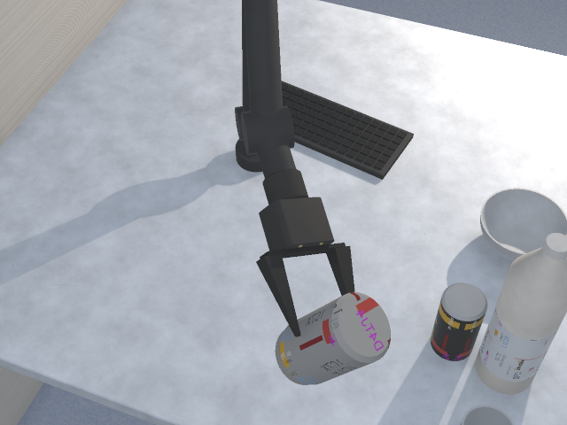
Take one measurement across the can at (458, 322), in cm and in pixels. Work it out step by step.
Physical size ~ 6.3 cm
Edges: (437, 315), (479, 329)
Apparent size = sqrt((479 - 437)**2 + (329 - 315)**2) = 44 px
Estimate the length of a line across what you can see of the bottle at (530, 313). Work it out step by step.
Physical size ~ 8.5 cm
Edges: (497, 301), (560, 324)
Apparent size = sqrt((560 - 497)**2 + (324 - 301)**2) = 67 px
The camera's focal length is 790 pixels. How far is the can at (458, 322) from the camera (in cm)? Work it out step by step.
Distance = focal length * physical size / apparent size = 790 * 6.3 / 44 = 113.1 cm
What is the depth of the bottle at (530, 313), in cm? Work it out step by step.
Distance = focal length * physical size / apparent size = 790 * 8.5 / 67 = 100.2 cm
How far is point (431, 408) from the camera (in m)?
1.16
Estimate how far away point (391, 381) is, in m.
1.19
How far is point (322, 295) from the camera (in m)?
1.29
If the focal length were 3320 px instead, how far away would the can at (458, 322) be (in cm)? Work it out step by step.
Distance = focal length * physical size / apparent size = 3320 * 6.3 / 44 = 475.4 cm
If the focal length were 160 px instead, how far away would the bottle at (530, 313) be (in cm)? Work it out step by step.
Distance = focal length * physical size / apparent size = 160 * 8.5 / 67 = 20.3 cm
